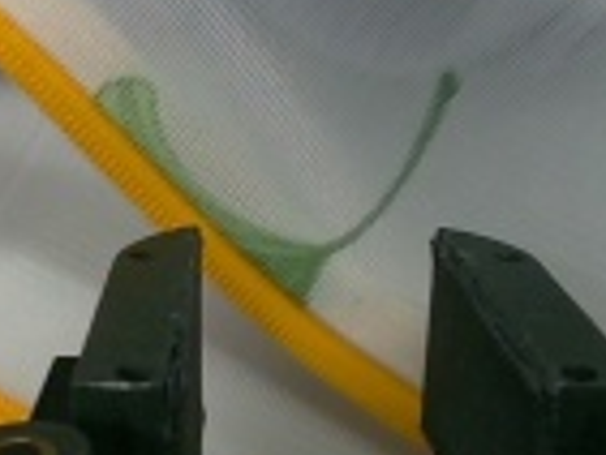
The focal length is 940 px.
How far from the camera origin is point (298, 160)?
123mm

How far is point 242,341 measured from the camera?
10.7cm

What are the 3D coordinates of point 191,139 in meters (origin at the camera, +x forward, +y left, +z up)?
(0.125, 0.015, 0.012)

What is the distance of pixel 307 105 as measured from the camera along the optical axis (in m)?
0.129

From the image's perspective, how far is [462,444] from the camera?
0.086m

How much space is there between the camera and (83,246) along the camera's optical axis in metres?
0.116

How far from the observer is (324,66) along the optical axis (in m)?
0.134

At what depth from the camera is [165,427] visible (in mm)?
70

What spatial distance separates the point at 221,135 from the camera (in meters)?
0.126

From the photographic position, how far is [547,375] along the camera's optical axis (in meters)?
0.073

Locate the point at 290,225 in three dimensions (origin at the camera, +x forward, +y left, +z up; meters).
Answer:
(0.117, 0.002, 0.000)
